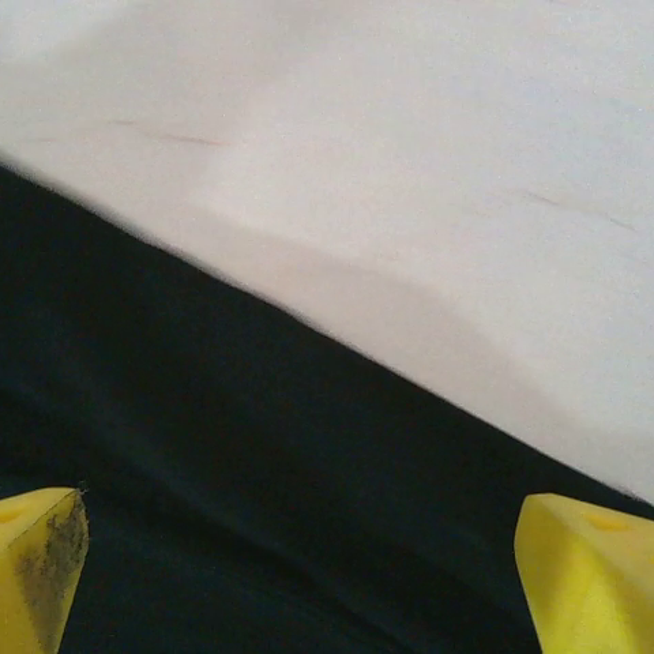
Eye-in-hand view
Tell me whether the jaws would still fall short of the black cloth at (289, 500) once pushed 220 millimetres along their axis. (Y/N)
N
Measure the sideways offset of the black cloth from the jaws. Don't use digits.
Five millimetres to the left
